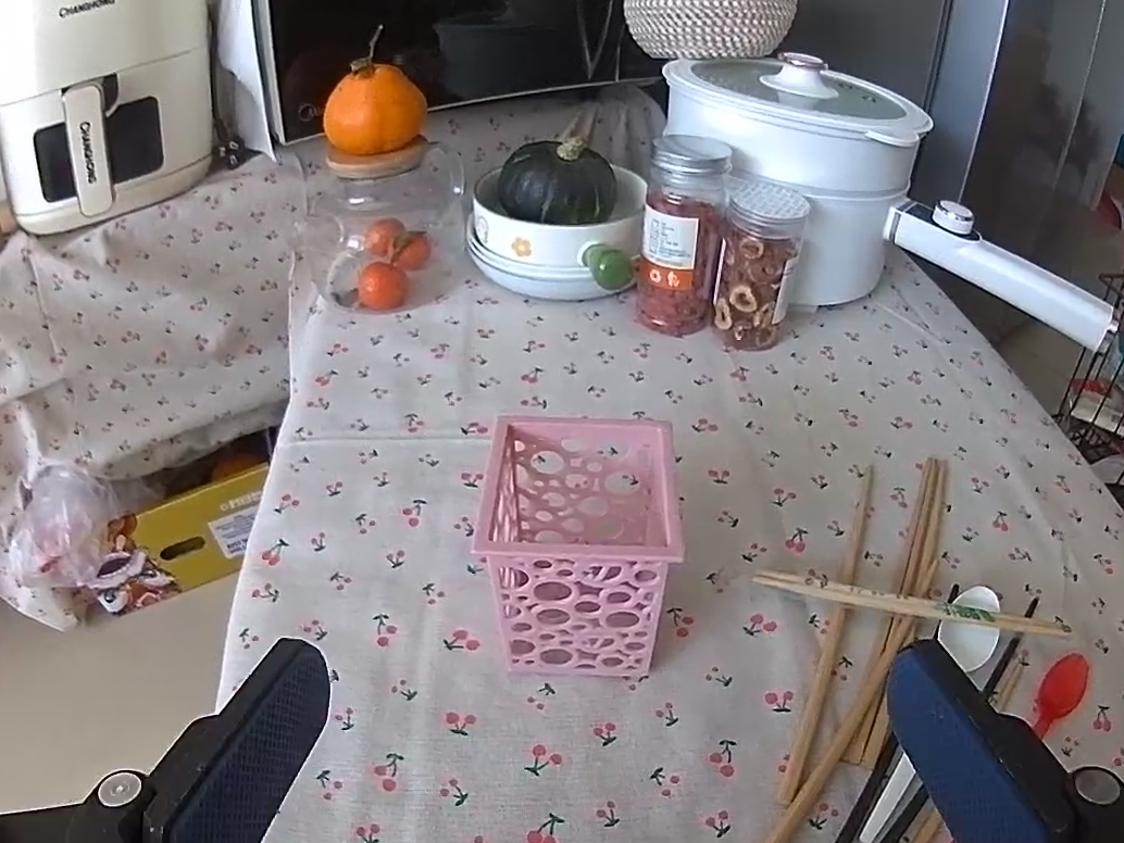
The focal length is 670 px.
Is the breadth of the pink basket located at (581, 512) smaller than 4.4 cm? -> no
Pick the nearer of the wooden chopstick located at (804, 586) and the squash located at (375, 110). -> wooden chopstick
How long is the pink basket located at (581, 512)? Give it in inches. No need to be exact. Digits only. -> 5
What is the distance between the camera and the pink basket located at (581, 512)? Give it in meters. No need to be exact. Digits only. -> 0.33
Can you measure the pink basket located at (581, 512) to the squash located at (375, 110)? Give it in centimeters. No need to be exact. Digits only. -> 34
